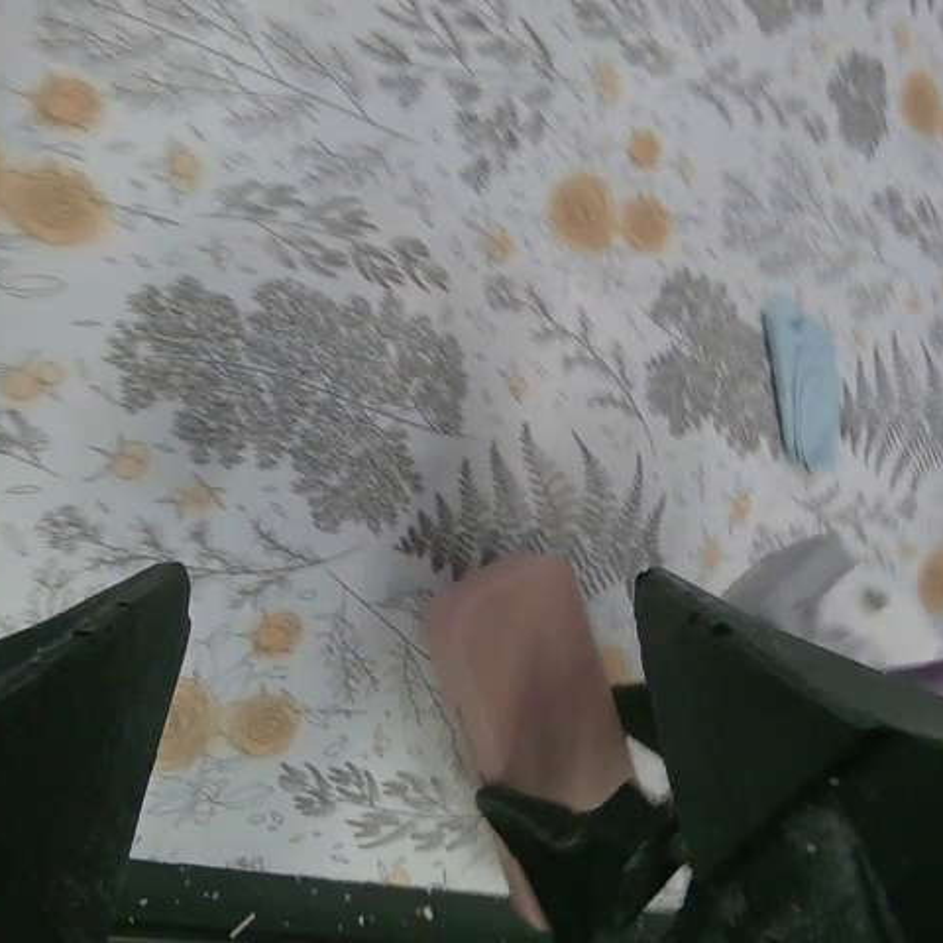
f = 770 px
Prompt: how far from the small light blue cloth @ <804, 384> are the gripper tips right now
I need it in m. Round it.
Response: 0.38 m

